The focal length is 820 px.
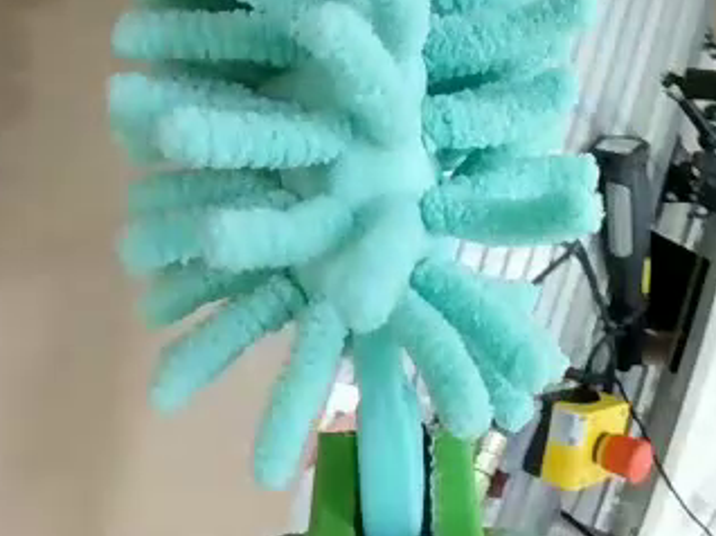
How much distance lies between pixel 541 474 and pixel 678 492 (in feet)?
0.49

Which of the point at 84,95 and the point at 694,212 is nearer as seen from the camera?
the point at 84,95

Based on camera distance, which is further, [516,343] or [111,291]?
[111,291]

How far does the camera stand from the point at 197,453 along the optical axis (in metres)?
0.28

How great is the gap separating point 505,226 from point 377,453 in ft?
0.12

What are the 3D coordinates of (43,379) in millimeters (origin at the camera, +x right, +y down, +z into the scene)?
(-93, 32, 229)

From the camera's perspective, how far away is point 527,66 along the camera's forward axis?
109 millimetres

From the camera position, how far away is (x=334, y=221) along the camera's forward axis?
3.94 inches

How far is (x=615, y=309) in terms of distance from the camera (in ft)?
2.43

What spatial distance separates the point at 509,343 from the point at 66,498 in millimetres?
182

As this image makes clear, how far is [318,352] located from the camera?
10.9 centimetres

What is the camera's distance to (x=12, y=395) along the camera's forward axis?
0.731 feet

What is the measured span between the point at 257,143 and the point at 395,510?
5.8cm

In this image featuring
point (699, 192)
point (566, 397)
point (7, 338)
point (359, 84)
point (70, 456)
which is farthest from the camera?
point (699, 192)

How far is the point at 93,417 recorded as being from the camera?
244mm

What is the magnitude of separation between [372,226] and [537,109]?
29 millimetres

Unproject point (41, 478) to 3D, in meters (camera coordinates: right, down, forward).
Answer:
(-0.098, 0.064, 0.234)

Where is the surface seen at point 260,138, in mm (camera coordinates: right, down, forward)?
(-12, -15, 96)

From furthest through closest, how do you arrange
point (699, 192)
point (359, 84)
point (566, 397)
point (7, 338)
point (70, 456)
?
point (699, 192) > point (566, 397) > point (70, 456) > point (7, 338) > point (359, 84)

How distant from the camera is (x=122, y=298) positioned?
24.3 cm

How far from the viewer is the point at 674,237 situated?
2.605ft
